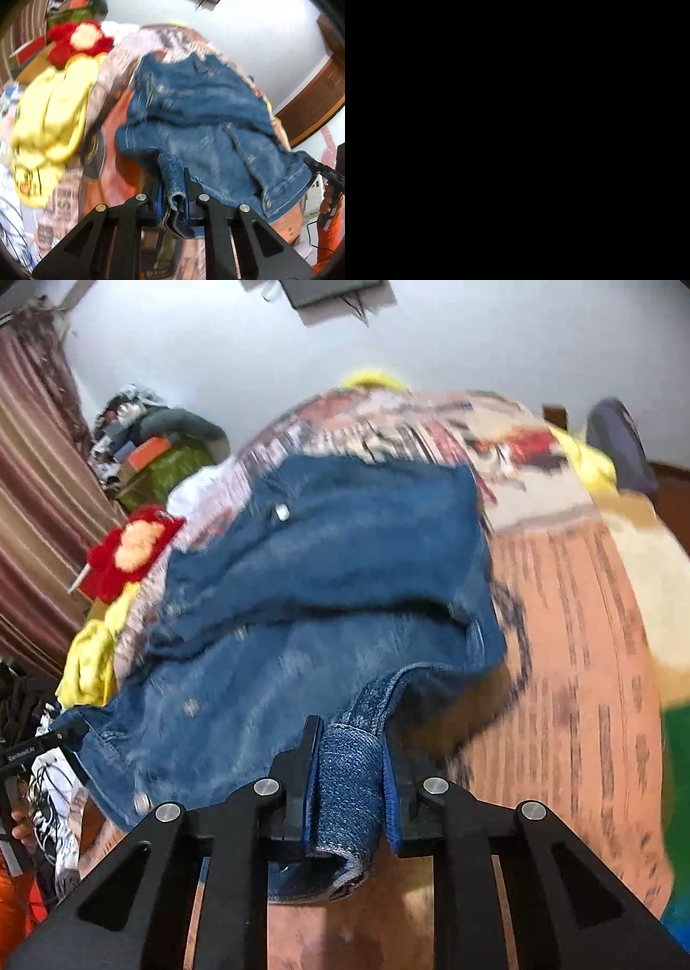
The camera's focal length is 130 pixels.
* **the blue denim jacket seen at x=200, y=121 camera depth:** 0.270 metres
* **the point at x=89, y=129 camera depth:** 0.209 metres
* **the red plush toy seen at x=77, y=45 camera depth:** 0.263 metres
* **the printed orange cover seen at x=121, y=121 camera depth:** 0.240 metres
* **the point at x=199, y=154 camera depth:** 0.225 metres
* **the point at x=149, y=62 camera depth:** 0.295 metres
* **sensor-to-point at x=229, y=217 distance:** 0.061 metres
